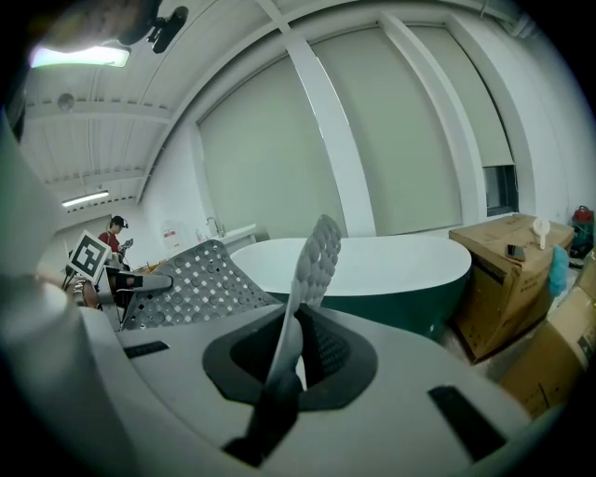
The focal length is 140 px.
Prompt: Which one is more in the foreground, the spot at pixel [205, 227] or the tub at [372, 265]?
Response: It looks like the tub at [372, 265] is nearer.

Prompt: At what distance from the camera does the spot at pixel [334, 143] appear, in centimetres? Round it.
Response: Looks like 88 centimetres.

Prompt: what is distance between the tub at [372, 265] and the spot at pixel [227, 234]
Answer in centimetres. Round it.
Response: They're about 144 centimetres apart.

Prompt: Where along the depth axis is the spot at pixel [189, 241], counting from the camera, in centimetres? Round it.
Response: Depth: 188 centimetres.

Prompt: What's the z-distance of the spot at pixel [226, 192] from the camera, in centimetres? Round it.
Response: 153 centimetres from the camera.

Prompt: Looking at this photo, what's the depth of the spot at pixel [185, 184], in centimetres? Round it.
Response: It's about 160 centimetres away.

